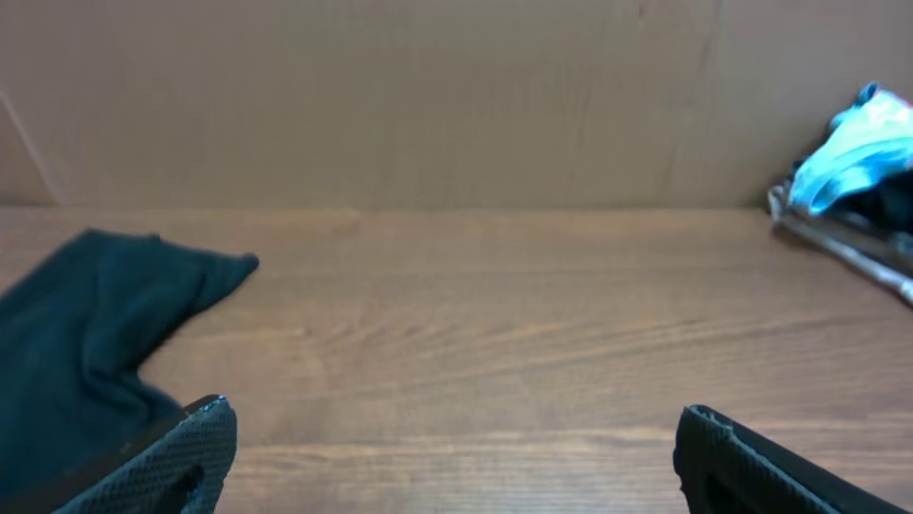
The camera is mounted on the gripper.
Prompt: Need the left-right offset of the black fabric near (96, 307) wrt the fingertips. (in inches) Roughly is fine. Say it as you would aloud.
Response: left: twelve inches

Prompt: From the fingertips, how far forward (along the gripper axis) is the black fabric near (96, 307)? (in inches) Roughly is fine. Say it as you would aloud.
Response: ten inches

